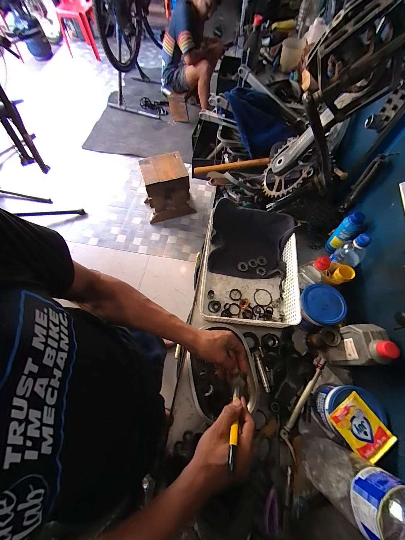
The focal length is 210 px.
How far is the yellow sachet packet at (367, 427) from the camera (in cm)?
41.2
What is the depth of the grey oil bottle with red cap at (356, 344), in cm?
47.0
